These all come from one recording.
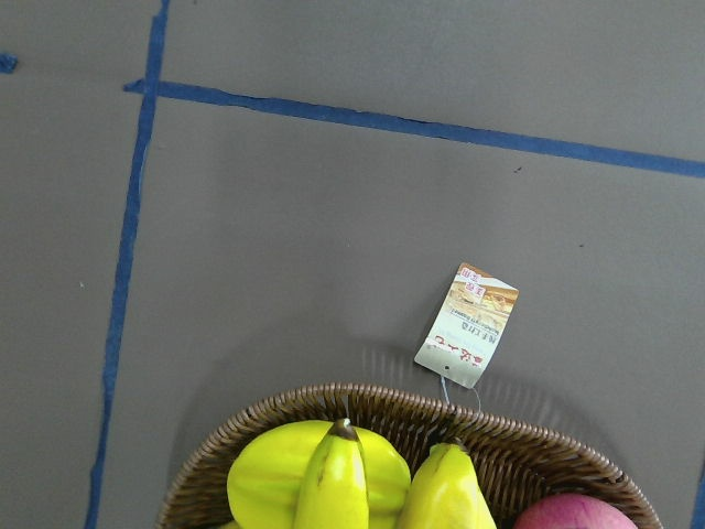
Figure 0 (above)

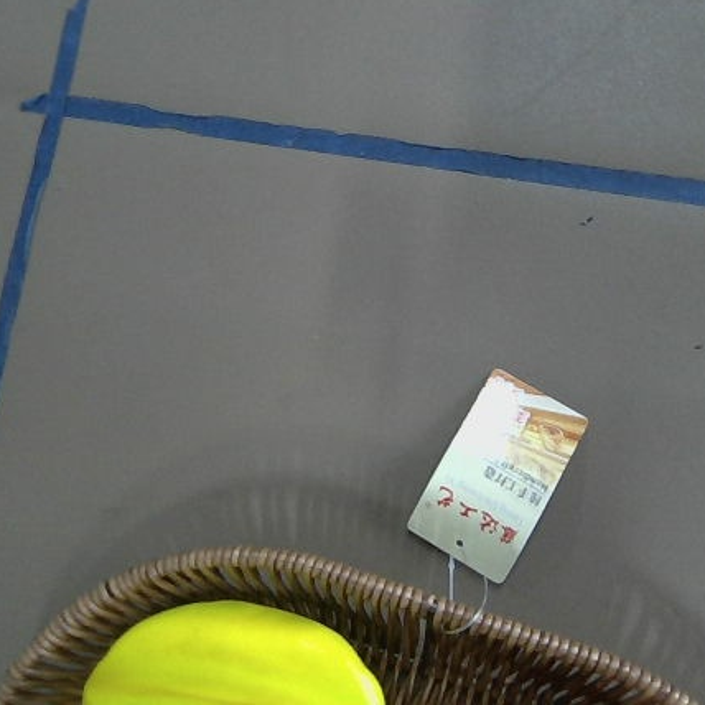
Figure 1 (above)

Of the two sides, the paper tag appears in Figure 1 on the right.
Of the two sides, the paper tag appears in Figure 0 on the right.
